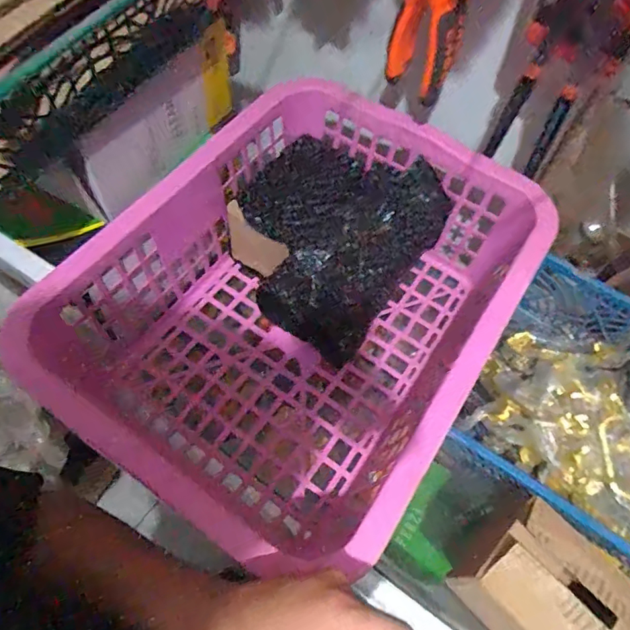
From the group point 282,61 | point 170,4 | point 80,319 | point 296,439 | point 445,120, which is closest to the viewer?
point 170,4

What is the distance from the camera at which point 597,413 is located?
0.457 m

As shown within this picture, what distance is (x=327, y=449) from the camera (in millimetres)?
465

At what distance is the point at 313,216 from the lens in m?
0.494

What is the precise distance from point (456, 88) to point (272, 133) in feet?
0.636

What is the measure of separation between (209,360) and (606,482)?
15.05 inches

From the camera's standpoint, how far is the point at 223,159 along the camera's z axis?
47.8cm

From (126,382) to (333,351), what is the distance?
208 millimetres

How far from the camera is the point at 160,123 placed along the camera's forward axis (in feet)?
1.357

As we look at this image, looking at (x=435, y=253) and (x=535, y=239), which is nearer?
(x=535, y=239)

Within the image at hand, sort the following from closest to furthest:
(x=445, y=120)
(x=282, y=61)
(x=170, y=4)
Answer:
(x=170, y=4)
(x=445, y=120)
(x=282, y=61)

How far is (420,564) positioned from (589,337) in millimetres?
316

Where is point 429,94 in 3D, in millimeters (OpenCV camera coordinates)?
(100, -191, 430)

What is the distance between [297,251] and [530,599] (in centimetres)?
33.4

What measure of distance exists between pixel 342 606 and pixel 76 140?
34.0 cm

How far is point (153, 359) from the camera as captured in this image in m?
0.490

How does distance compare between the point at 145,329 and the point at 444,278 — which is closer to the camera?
the point at 145,329

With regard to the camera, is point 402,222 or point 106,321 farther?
point 402,222

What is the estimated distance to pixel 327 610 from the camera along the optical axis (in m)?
0.235

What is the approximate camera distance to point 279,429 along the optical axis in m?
0.471

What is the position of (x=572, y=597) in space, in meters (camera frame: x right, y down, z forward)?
(0.178, 0.195, 0.334)

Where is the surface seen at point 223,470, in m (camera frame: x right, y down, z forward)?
(-0.085, 0.143, 0.448)

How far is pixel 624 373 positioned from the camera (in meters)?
0.496
